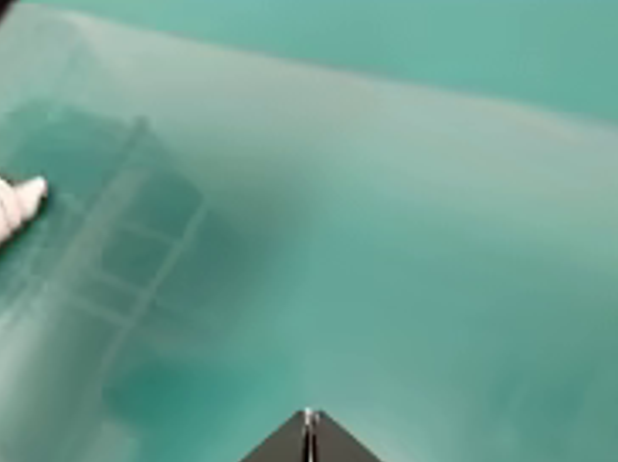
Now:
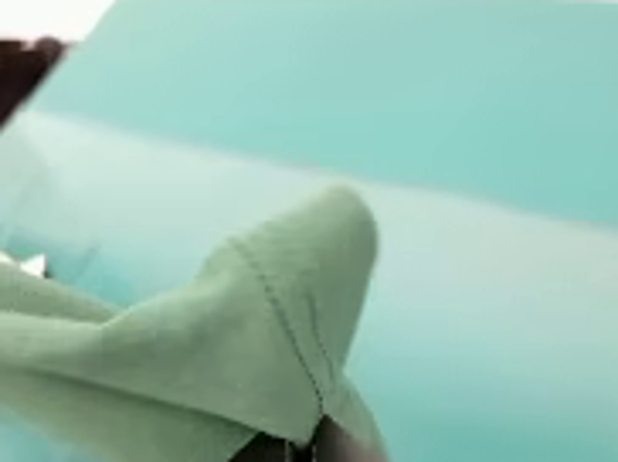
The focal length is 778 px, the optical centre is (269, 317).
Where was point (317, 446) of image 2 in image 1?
on the gripper
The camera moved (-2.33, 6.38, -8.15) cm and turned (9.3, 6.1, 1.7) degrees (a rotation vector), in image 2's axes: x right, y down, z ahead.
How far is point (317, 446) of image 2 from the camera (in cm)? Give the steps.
In image 1: it moves with the camera, so can't triangulate
Depth by eye ≈ 14.7 cm
